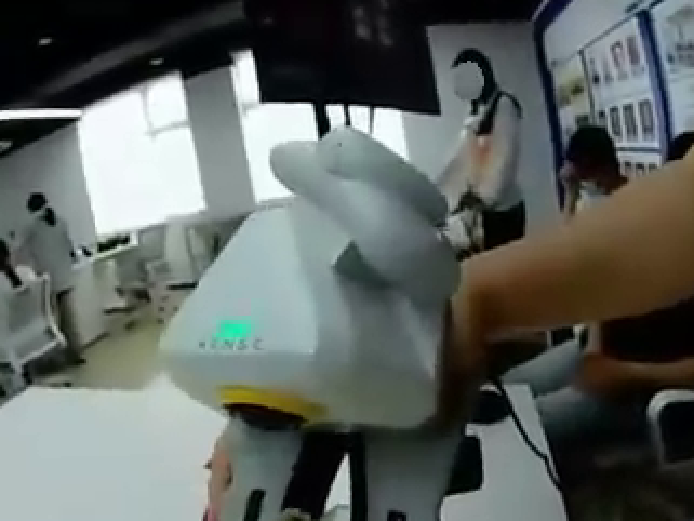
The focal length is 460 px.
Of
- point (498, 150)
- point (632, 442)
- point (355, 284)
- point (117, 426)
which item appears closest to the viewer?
point (355, 284)

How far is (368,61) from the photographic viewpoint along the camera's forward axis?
87.6 centimetres

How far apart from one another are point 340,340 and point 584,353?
4.108ft

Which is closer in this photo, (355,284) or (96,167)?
(355,284)

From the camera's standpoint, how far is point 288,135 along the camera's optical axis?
475.3cm

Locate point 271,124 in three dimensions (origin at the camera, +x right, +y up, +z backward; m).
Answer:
(-0.769, 1.481, -4.750)

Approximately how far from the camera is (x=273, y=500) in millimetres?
146

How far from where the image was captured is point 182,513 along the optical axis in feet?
1.649

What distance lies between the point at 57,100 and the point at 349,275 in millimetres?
5926

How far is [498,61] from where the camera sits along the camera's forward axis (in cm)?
414.7

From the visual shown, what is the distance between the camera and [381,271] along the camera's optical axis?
0.351 feet

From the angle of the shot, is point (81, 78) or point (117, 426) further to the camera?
point (81, 78)

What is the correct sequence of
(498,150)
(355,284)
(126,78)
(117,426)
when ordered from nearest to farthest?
1. (355,284)
2. (117,426)
3. (498,150)
4. (126,78)

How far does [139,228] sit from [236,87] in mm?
1926

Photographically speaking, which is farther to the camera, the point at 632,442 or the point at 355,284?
the point at 632,442

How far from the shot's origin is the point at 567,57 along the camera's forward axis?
3.283 meters

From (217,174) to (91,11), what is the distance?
2323 mm

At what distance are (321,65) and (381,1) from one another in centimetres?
30.7

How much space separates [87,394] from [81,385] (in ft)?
7.891

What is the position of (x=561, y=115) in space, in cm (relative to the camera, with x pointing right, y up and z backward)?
(201.2, 139.5, -381.1)

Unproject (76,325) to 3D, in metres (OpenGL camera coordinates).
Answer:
(-2.312, -0.502, -3.427)

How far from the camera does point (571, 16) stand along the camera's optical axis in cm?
292.4

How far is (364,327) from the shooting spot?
10.4 centimetres
